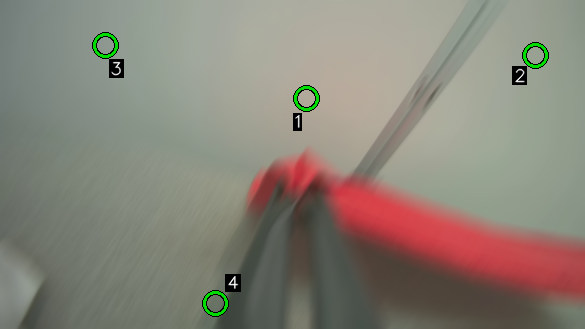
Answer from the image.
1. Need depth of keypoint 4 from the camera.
13 cm.
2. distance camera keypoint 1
49 cm.
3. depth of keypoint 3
43 cm.
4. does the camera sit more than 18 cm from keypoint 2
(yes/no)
Yes.
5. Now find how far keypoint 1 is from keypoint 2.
48 cm.
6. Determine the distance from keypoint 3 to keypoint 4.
54 cm.
